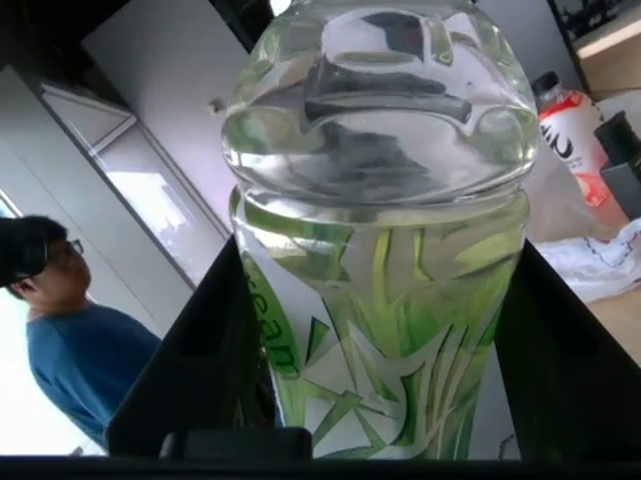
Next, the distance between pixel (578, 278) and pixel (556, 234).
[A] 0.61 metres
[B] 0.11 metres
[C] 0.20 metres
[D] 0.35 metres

C

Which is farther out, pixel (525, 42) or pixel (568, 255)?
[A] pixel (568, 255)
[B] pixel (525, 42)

B

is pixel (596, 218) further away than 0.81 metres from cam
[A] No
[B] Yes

A

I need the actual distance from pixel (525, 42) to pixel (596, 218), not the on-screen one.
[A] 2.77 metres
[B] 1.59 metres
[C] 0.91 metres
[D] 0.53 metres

D

